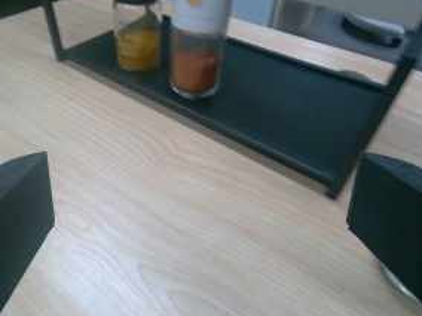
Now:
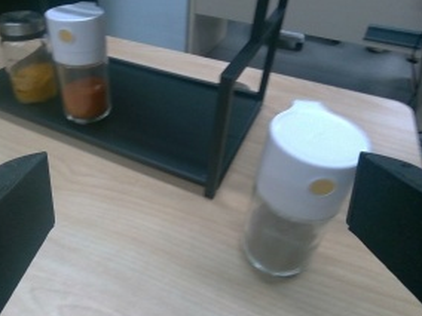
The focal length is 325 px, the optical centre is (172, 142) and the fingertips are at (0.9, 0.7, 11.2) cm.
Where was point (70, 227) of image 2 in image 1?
[177, 207]
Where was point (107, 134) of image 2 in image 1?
[216, 112]
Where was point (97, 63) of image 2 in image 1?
[219, 32]
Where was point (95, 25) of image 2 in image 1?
out of view
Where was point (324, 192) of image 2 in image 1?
out of view
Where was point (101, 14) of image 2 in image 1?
out of view
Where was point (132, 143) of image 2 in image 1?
[241, 125]
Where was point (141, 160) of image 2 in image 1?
[251, 146]
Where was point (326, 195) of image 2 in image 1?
out of view
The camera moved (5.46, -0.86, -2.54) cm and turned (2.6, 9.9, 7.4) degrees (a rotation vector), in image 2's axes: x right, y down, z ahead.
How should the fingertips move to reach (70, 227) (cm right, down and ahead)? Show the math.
In image 1: (177, 207)
Lens distortion: small
Without the rotation = (177, 207) rotated by (-2.6, -9.9, -7.4) degrees = (130, 226)
Shift in x = 130 - 70 = 60 px
Pixels from centre = 130 - 172 = -42 px
Depth = (focal length * move right - pixels from centre * move ahead) / shift = (325 * 5.46 - (-42) * (-2.54)) / 60 = (1774.5 - 106.68) / 60 = 1667.82 / 60 = 27.8 cm
Right of the camera = (x - centre x) * depth / focal length = (70 - 172) * 27.8 / 325 = -8.7 cm
Down from the camera = (y - centre y) * depth / focal length = (227 - 142) * 27.8 / 325 = 7.3 cm
From the fingertips = (right, down, depth) - fingertips = (-8.7, 7.3, 27.8) - (0.9, 0.7, 11.2) = (-9.6, 6.6, 16.6) cm
If I closed now, would that point be between the fingertips? no
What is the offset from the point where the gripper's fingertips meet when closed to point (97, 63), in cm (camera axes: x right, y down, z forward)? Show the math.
In image 1: (219, 32)
Lens distortion: small
Without the rotation = (219, 32) rotated by (-2.6, -9.9, -7.4) degrees = (149, 47)
Shift in x = 149 - 97 = 52 px
Pixels from centre = 149 - 172 = -23 px
Depth = (focal length * move right - pixels from centre * move ahead) / shift = (325 * 5.46 - (-23) * (-2.54)) / 52 = (1774.5 - 58.42) / 52 = 1716.08 / 52 = 33.0 cm
Right of the camera = (x - centre x) * depth / focal length = (97 - 172) * 33.0 / 325 = -7.6 cm
Down from the camera = (y - centre y) * depth / focal length = (63 - 142) * 33.0 / 325 = -8.0 cm
From the fingertips = (right, down, depth) - fingertips = (-7.6, -8.0, 33.0) - (0.9, 0.7, 11.2) = (-8.5, -8.7, 21.8) cm
If I closed now, would that point be between the fingertips? no
